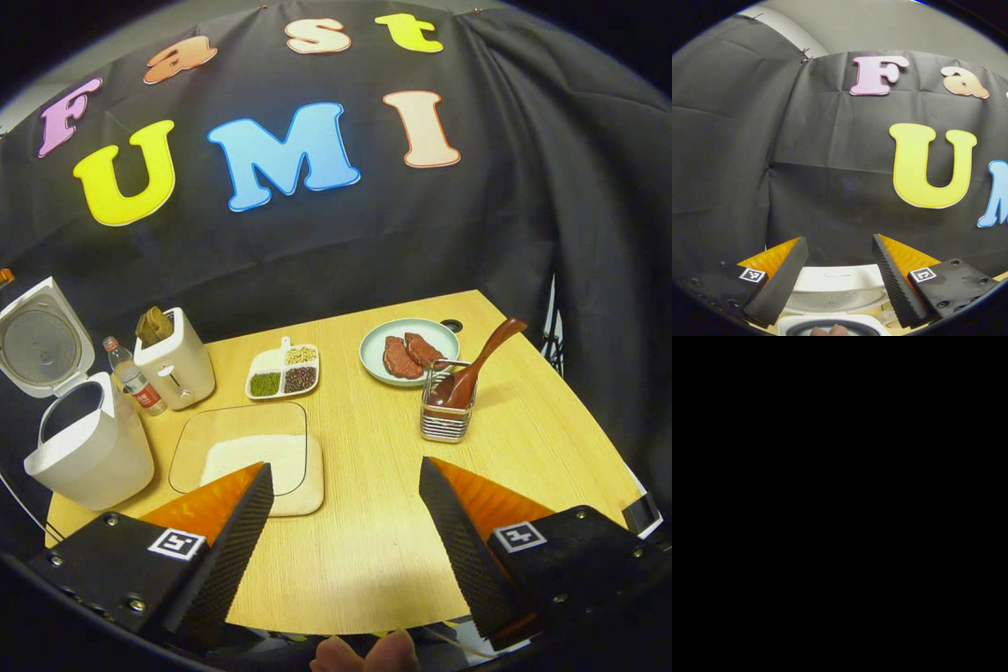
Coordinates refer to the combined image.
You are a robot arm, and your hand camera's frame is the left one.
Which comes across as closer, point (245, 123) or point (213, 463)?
point (213, 463)

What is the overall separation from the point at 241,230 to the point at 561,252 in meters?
0.892

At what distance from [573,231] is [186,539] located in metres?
0.958

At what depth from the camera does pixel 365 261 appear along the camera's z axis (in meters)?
0.818

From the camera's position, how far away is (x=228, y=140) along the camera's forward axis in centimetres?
55.7

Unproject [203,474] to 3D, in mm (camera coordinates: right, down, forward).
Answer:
(-217, 255, 407)

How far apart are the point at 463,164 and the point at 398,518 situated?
927mm

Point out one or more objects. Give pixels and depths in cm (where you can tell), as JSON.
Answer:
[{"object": "plate", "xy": [376, 340], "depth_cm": 64.6}, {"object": "wooden spoon", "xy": [478, 360], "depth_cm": 39.0}, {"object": "toaster", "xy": [172, 366], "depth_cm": 52.1}, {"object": "divided dish", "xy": [283, 371], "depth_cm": 62.3}, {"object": "bottle", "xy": [132, 378], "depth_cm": 50.9}, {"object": "rice cooker", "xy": [87, 448]}]

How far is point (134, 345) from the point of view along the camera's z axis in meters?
0.803

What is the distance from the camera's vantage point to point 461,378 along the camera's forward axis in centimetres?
39.4

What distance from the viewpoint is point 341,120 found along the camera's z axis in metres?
0.572

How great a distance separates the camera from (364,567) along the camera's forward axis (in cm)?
27.1

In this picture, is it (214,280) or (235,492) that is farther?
(214,280)

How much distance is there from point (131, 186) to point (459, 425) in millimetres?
936

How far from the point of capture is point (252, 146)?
1.908ft

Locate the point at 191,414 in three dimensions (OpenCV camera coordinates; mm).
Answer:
(-313, 191, 572)

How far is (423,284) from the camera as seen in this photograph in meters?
0.872
